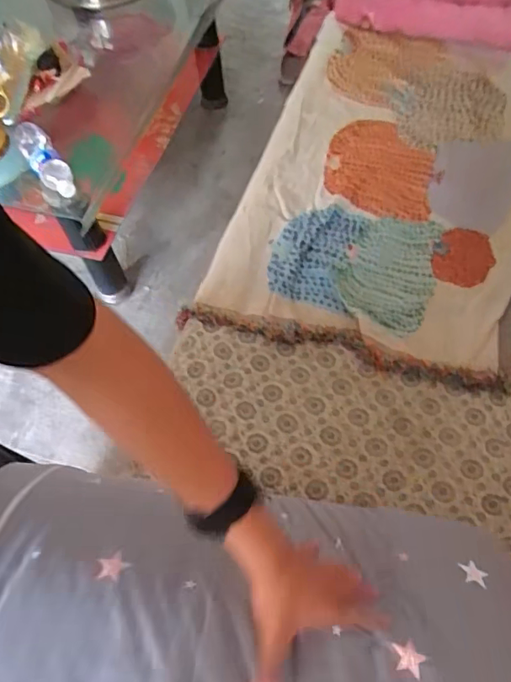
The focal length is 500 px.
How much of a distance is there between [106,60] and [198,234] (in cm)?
55.2

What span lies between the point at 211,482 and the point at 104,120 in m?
1.477

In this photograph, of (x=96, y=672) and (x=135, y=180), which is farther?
(x=135, y=180)

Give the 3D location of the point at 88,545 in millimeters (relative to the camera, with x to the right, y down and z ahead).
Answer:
(-165, 204, 481)

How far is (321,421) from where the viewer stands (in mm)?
814

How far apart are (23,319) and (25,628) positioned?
0.967ft

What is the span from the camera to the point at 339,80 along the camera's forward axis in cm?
130.7

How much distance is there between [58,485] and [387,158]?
3.150 feet

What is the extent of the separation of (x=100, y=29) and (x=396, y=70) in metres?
0.838

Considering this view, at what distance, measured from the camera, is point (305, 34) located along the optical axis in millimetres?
2053

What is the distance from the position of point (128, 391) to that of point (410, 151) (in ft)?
3.394

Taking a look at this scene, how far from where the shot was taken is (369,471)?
0.764 m

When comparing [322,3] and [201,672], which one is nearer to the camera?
[201,672]

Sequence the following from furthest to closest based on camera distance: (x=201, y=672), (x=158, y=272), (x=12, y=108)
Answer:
1. (x=158, y=272)
2. (x=12, y=108)
3. (x=201, y=672)

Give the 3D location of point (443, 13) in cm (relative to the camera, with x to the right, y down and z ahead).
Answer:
(46.9, -80.5, 131.0)

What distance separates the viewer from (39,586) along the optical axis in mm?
452

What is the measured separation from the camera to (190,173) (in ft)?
5.681

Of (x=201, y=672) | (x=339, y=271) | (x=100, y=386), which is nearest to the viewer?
(x=100, y=386)

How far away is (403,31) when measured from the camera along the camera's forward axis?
135.9cm

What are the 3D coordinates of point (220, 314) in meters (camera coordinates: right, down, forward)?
(-0.064, -0.044, 0.929)

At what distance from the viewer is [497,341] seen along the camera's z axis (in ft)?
2.831

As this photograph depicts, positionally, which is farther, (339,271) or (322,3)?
(322,3)

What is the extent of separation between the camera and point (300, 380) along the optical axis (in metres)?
0.859
